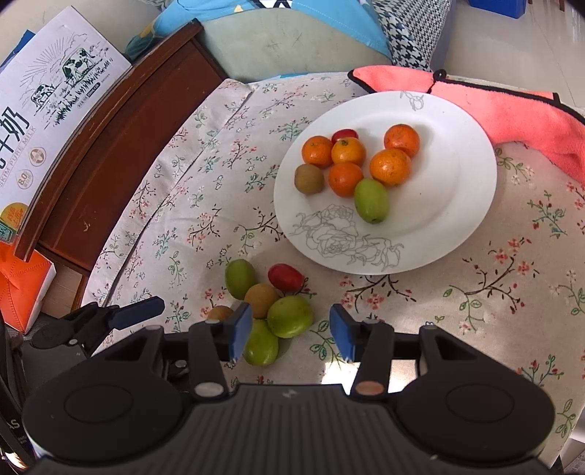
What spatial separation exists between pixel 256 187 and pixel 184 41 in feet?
1.07

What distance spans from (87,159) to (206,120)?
20.5 cm

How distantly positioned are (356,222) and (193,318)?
0.18m

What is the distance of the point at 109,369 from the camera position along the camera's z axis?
0.06 meters

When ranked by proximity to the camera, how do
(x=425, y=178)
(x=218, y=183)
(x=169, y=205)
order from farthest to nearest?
(x=169, y=205), (x=218, y=183), (x=425, y=178)

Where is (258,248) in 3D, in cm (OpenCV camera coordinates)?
(-2.7, 0.2, 25.2)

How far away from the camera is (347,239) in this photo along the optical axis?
20.5 centimetres

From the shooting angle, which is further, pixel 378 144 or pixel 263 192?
pixel 263 192

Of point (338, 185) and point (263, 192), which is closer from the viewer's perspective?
point (338, 185)

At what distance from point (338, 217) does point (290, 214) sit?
4.3 cm

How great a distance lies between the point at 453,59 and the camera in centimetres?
67.5

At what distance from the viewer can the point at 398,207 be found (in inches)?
7.89

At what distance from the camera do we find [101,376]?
0.170ft

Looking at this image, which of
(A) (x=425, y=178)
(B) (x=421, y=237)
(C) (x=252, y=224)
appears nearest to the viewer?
(B) (x=421, y=237)

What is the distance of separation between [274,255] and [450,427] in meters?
0.21

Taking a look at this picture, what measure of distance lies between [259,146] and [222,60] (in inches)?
10.54

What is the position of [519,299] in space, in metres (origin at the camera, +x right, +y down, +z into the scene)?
(0.158, 0.037, 0.133)

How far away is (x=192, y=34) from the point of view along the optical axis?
0.35m

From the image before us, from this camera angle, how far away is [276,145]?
0.32 meters

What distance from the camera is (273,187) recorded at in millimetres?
284

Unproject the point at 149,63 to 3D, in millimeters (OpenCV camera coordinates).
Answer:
(-220, -290, 319)

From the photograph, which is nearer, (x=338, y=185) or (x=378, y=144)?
(x=338, y=185)

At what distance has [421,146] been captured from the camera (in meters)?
0.21
